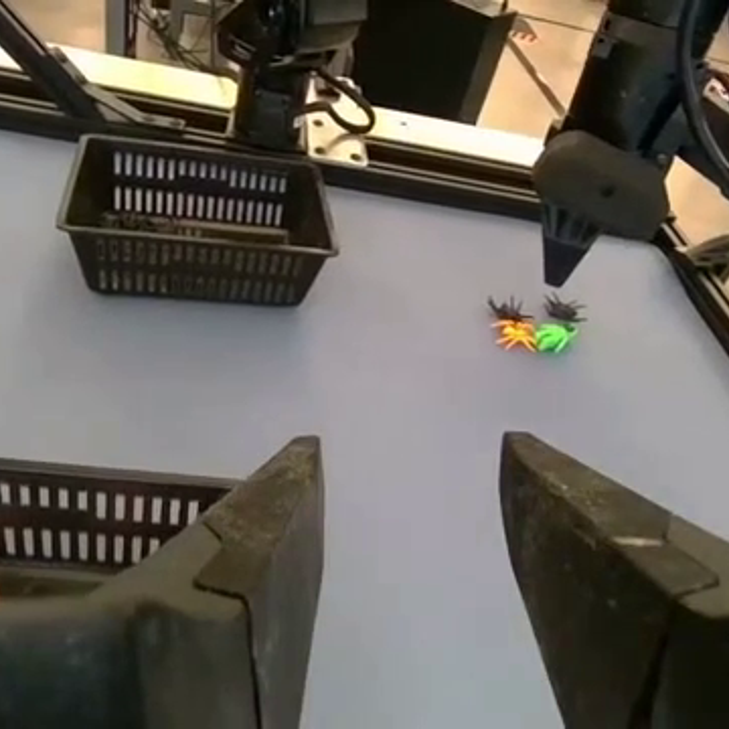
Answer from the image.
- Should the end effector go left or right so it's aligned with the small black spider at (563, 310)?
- That's right.
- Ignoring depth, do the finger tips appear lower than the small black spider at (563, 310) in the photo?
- Yes.
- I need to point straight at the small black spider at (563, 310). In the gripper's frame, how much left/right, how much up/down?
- Move 15.1 cm to the right and 8.0 cm down.
